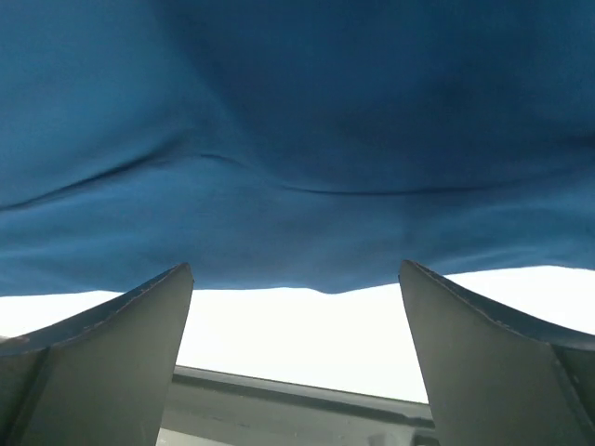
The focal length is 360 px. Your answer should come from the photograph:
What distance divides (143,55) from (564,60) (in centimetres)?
17.3

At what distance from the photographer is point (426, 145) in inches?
6.13

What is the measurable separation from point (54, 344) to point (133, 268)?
0.744ft

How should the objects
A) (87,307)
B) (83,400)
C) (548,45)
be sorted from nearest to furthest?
(83,400), (548,45), (87,307)

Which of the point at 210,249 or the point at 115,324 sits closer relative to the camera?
the point at 115,324

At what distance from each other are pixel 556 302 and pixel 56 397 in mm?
226

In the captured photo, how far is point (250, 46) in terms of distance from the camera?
151 millimetres

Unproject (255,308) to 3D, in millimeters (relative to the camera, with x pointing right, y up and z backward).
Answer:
(-34, -64, -280)

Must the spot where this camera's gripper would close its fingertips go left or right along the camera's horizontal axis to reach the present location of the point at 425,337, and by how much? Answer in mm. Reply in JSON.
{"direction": "right", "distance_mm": 44}

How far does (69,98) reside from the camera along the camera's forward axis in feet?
0.636

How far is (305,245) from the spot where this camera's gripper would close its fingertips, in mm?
63

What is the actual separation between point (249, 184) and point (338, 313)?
11.8 centimetres

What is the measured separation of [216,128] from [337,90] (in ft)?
0.218

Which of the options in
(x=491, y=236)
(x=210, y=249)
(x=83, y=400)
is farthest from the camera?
(x=210, y=249)

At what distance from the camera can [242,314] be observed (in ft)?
0.946

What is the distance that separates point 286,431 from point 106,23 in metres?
0.394

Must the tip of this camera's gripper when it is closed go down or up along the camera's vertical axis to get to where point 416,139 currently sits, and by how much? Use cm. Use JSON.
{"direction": "up", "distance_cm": 5.5}

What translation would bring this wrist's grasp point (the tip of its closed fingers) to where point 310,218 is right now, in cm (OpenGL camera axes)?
(0.8, 2.2, -5.1)

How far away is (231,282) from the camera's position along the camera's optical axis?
25.3 cm

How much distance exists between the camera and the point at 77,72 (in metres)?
0.184

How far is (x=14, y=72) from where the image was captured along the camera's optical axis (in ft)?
0.646

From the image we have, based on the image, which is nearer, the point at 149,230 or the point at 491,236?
the point at 491,236

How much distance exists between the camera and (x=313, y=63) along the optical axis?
14.6 cm

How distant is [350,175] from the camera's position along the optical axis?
0.176m

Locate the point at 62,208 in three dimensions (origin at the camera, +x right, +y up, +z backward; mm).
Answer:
(-169, 13, -256)

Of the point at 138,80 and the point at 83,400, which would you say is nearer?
the point at 83,400

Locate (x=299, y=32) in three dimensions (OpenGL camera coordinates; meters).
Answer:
(0.001, 0.076, -0.141)
